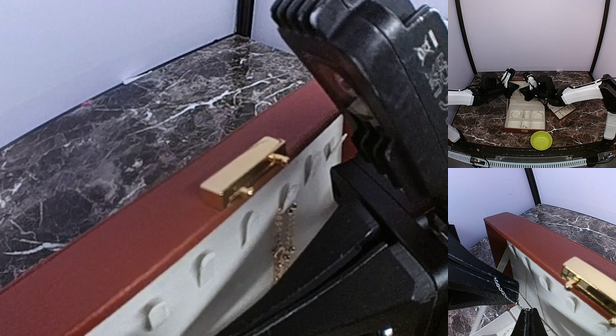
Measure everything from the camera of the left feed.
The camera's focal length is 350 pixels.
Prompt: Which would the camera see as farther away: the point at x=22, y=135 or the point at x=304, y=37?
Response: the point at x=22, y=135

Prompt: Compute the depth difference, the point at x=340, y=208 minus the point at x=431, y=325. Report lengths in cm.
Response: 3.0 cm

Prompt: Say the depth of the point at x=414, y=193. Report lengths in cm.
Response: 7.5 cm

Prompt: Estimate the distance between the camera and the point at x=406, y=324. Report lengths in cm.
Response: 8.7 cm

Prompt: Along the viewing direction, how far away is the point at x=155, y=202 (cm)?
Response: 10.0 cm

